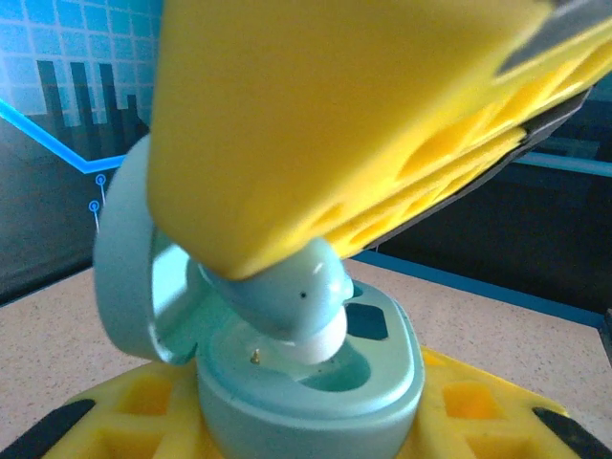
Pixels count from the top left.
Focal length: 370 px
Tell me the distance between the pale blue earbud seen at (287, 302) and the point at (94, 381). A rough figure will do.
About 42 centimeters.
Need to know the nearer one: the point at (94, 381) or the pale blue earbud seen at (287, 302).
The pale blue earbud seen at (287, 302).
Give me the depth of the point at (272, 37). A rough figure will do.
About 3 centimeters.
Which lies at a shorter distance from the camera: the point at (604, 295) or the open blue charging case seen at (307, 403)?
The open blue charging case seen at (307, 403).
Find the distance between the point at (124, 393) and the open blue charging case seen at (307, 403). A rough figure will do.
About 3 centimeters.
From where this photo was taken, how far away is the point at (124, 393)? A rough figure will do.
About 6 centimeters.
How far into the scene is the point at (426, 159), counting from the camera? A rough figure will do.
About 4 centimeters.
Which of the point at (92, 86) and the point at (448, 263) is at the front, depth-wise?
The point at (92, 86).
